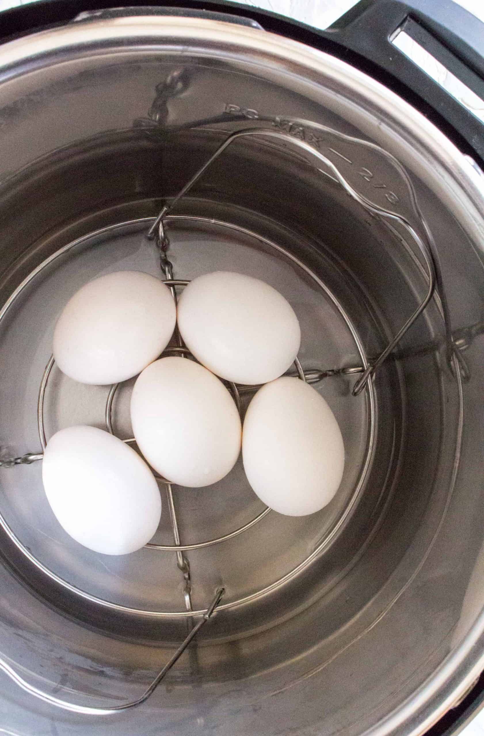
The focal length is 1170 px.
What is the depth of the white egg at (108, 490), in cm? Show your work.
Opposite edges: (101, 429), (101, 554)
Actual span ~ 4.9 cm
Span in the image = 554 - 429 = 125 px
Distance from the camera = focal length * actual span / span in the image = 1170 * 4.9 / 125 = 45.9 cm
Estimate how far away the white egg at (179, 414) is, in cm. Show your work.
Opposite edges: (185, 358), (185, 486)
Actual span ~ 5.1 cm
Span in the image = 486 - 358 = 128 px
Distance from the camera = focal length * actual span / span in the image = 1170 * 5.1 / 128 = 46.6 cm
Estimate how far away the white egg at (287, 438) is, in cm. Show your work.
Opposite edges: (293, 377), (293, 516)
Actual span ~ 5.6 cm
Span in the image = 516 - 377 = 139 px
Distance from the camera = focal length * actual span / span in the image = 1170 * 5.6 / 139 = 47.1 cm
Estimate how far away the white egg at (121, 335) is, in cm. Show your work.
Opposite edges: (55, 328), (174, 328)
Actual span ~ 4.8 cm
Span in the image = 174 - 55 = 119 px
Distance from the camera = focal length * actual span / span in the image = 1170 * 4.8 / 119 = 47.2 cm
